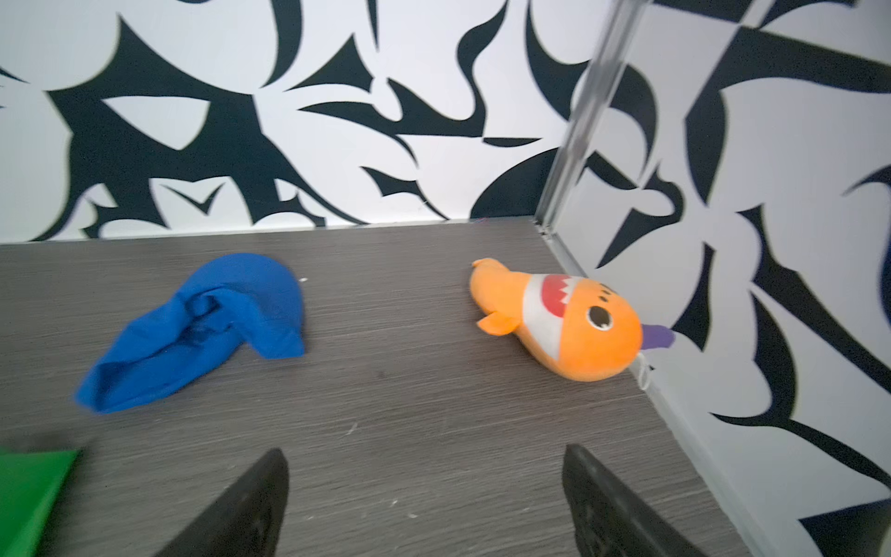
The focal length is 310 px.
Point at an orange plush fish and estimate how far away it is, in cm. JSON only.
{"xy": [573, 321], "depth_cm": 30.1}
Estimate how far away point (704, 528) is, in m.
0.272
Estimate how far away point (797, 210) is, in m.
0.272
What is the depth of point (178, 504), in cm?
25.8
